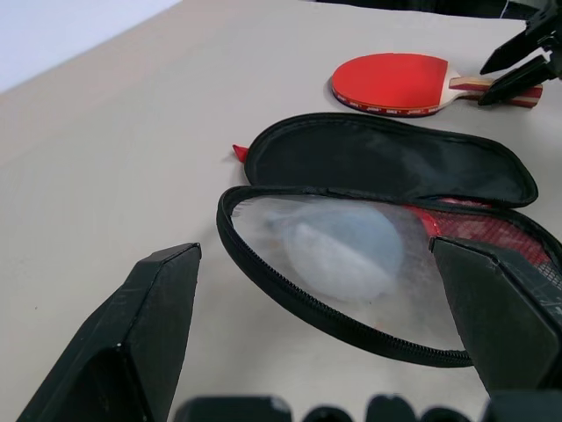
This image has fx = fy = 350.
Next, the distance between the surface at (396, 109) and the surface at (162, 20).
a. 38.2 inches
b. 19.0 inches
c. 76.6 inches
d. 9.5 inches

b

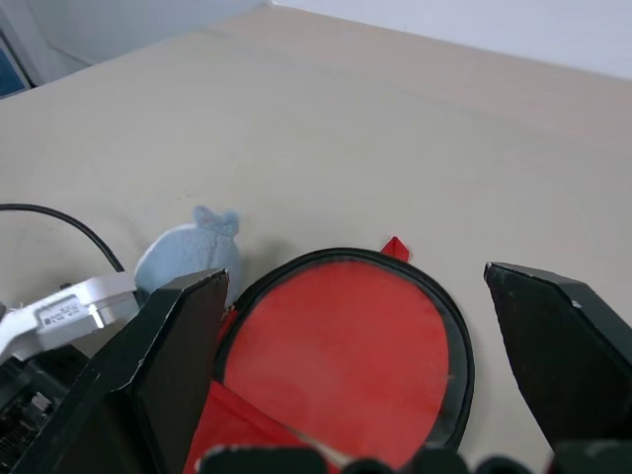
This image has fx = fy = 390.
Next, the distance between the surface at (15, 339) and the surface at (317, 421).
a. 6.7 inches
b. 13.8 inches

a

